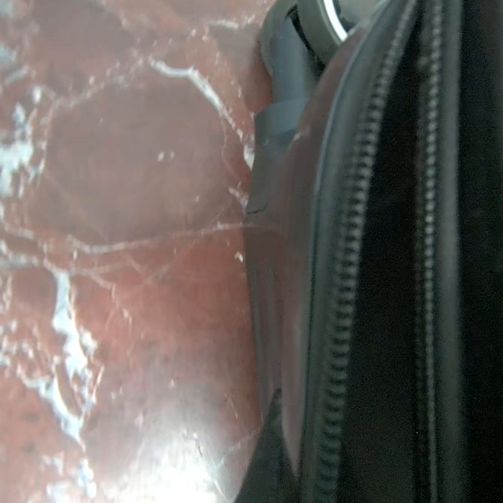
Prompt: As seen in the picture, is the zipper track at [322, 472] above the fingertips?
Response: no

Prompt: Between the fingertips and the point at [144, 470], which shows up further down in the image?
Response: the point at [144, 470]

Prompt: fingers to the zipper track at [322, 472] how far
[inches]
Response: 1.6

